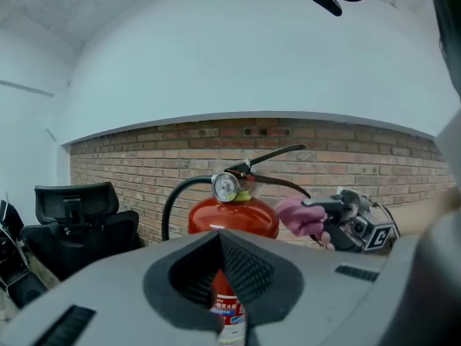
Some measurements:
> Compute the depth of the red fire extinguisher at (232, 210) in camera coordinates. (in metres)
0.151 m.
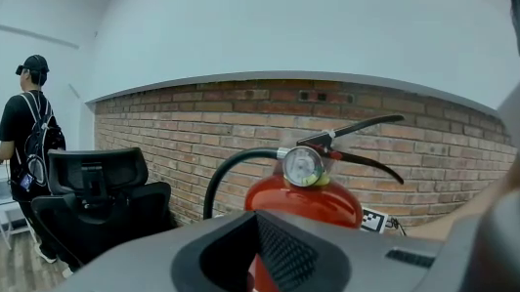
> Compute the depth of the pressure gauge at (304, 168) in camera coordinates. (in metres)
0.125 m.
